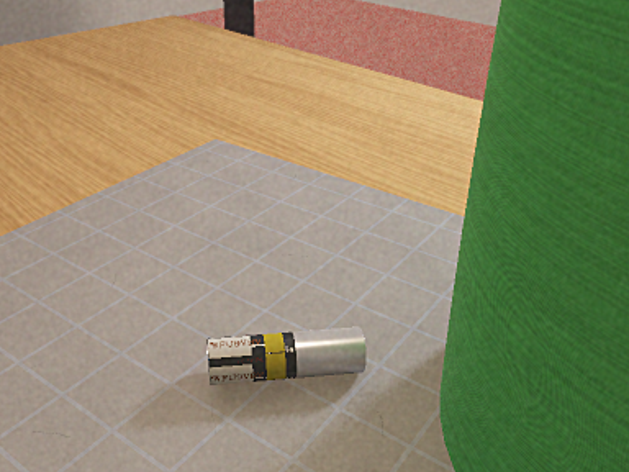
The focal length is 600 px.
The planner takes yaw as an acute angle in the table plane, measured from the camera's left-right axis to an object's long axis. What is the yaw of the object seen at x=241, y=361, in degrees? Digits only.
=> 10
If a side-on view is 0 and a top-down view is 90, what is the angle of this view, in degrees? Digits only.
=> 31
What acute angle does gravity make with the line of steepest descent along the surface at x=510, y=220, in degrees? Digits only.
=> 2
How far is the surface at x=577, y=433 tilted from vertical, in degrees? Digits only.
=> 3
